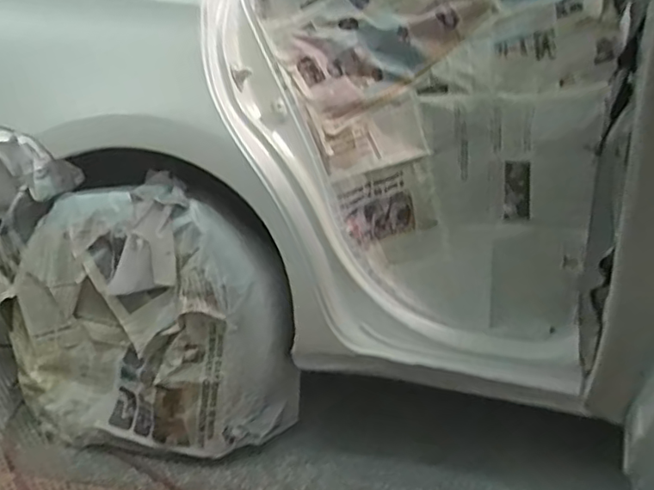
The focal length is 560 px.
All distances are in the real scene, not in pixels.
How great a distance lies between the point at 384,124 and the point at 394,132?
0.104 feet

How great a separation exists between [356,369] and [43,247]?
71.2 cm

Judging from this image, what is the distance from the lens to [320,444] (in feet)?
4.221

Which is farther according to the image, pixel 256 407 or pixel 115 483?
pixel 256 407

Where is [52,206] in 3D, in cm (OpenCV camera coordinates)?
(-57.7, -8.0, 118.4)

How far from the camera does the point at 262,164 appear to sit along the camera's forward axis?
3.652ft

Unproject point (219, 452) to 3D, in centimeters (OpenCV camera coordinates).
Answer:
(-22.8, 44.4, 119.1)

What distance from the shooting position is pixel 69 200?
116.8 cm

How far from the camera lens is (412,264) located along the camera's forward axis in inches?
53.12

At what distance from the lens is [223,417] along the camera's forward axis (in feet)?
3.834

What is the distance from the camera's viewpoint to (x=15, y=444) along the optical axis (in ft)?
3.798

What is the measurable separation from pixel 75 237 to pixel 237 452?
22.52 inches

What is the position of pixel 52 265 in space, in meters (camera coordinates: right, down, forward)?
(-0.573, 0.042, 1.176)

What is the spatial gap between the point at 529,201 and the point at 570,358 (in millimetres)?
346

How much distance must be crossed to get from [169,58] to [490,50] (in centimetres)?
70.2

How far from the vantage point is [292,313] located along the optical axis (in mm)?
1161

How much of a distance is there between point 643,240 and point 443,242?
2.325ft

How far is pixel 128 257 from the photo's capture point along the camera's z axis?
1150 millimetres

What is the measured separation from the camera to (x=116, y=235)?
1.149m
